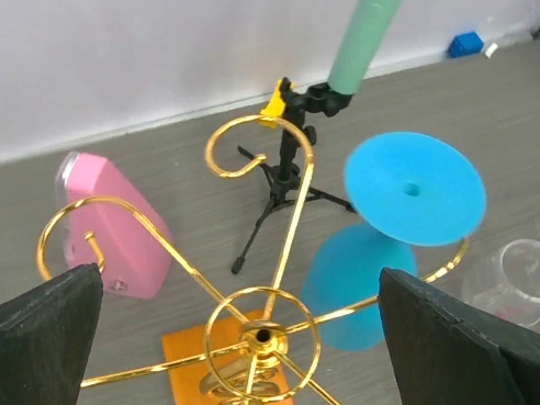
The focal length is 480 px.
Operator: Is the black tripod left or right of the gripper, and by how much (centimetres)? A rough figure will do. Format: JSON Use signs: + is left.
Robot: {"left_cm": -8}
